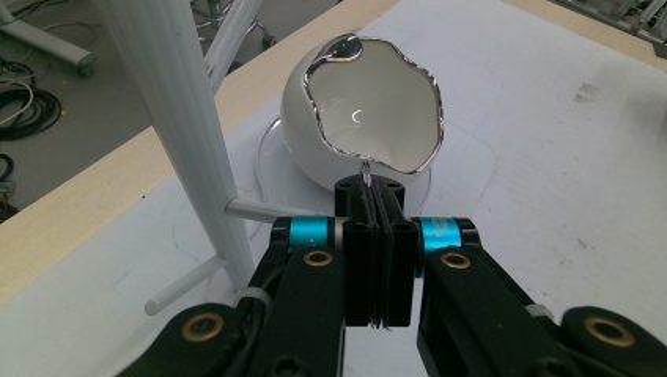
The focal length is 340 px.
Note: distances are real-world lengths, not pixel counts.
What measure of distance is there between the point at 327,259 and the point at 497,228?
11.44 inches

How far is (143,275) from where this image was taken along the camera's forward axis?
258mm

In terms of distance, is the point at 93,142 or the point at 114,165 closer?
the point at 114,165

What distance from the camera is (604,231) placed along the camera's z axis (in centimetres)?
33.1

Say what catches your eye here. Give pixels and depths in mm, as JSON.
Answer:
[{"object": "white eggshell-shaped bowl", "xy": [370, 101], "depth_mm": 313}, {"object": "tall post", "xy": [169, 101], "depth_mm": 94}]

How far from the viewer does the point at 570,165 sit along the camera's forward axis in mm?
375

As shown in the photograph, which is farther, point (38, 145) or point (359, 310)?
point (38, 145)

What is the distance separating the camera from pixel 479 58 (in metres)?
0.47

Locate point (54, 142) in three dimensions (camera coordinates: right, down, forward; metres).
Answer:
(-0.949, -0.158, 1.150)

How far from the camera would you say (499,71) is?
455mm

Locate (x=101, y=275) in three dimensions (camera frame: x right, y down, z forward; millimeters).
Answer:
(-174, 65, 254)

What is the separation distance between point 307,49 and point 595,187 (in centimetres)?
37.8

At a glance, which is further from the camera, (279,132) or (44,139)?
(44,139)

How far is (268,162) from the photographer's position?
31.3cm

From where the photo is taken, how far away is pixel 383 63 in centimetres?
29.4

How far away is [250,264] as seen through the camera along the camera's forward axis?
21.0 centimetres

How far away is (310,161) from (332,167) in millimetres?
18

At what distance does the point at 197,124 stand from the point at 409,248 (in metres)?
0.07
